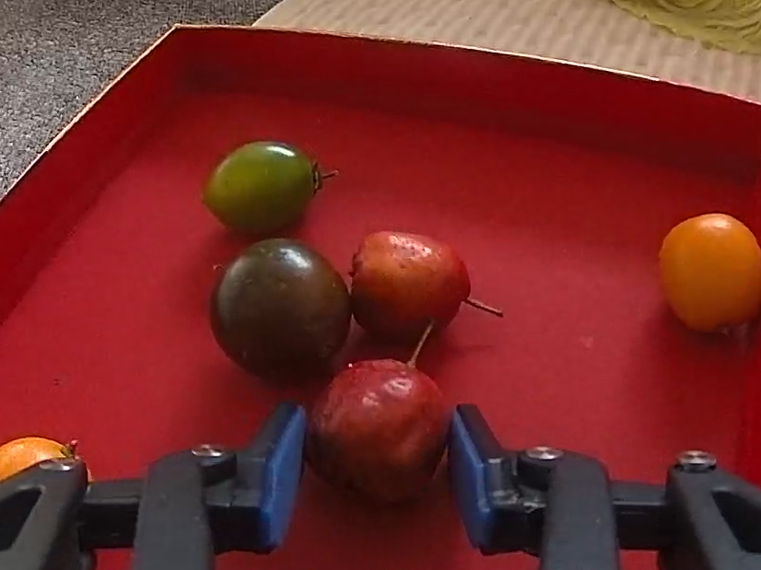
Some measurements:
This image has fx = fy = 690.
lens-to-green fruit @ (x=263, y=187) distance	21.5 centimeters
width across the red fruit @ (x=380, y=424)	2.8 centimeters
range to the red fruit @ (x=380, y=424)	13.2 centimeters
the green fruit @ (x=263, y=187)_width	3.1 centimeters
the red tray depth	21.7 centimeters
